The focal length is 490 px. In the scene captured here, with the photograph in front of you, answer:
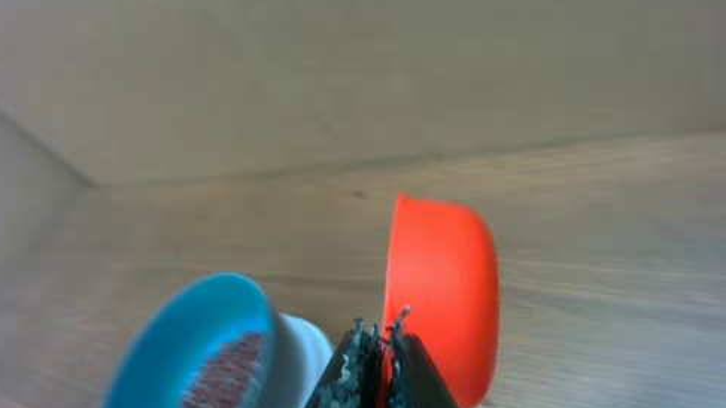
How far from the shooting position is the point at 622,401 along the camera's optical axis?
303mm

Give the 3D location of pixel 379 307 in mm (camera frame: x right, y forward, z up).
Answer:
(16, 456, -96)

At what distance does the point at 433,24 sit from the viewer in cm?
39.6

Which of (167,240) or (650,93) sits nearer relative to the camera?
(650,93)

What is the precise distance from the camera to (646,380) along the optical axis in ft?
0.991

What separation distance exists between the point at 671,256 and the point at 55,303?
0.864 meters

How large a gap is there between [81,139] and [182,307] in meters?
0.575

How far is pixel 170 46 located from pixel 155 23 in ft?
0.100

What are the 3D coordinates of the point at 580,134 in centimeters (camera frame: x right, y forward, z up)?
(20.2, 43.4, 6.4)

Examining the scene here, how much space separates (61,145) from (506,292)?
2.894ft

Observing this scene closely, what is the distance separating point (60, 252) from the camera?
3.069 feet

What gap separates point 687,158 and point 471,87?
0.623 ft

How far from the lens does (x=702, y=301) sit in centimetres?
31.0

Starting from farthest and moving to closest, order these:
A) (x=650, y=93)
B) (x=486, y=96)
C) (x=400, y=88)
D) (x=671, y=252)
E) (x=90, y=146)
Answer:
(x=90, y=146), (x=400, y=88), (x=486, y=96), (x=650, y=93), (x=671, y=252)

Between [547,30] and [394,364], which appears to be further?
[547,30]

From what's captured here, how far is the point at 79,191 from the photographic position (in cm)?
106.3

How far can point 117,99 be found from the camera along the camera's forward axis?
0.706m

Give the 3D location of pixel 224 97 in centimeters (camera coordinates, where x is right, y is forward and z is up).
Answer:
(-16.9, 60.1, 13.1)

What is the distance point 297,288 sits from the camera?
531mm

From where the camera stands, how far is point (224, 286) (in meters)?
0.435

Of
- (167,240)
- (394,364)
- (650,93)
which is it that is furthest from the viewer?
(167,240)

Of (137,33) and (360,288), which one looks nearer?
(360,288)

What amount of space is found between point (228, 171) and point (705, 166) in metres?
0.623
